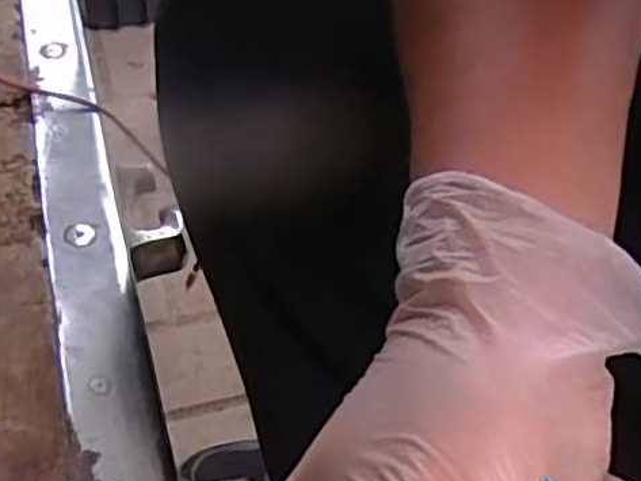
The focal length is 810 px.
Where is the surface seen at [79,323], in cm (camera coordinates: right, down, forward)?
(-11.7, 4.0, 38.5)

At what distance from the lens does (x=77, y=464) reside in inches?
13.01

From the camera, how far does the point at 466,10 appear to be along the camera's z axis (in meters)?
0.27

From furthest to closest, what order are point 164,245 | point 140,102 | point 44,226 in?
point 140,102
point 164,245
point 44,226

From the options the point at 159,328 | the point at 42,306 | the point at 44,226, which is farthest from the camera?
the point at 159,328

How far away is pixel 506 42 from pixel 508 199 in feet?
0.19

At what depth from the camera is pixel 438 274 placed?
0.21 meters

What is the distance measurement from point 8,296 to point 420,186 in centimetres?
24.0

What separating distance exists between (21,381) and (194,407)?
375 millimetres

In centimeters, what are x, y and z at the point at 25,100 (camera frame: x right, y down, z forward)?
(-19.0, -9.0, 50.7)

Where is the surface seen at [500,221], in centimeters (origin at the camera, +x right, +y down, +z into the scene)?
(4.6, -0.5, 22.0)

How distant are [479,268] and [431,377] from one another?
3.2 cm

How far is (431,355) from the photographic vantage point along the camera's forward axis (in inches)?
7.85

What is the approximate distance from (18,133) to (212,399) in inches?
13.27

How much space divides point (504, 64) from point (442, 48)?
0.073 feet

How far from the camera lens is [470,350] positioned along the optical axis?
196 millimetres

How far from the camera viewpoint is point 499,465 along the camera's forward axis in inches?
7.16

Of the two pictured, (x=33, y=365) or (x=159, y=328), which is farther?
(x=159, y=328)

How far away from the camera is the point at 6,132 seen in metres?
0.48

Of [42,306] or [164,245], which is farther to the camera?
[164,245]

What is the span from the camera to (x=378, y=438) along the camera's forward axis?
18.7cm

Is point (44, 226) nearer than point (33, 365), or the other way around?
point (33, 365)

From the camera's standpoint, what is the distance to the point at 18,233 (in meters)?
0.42
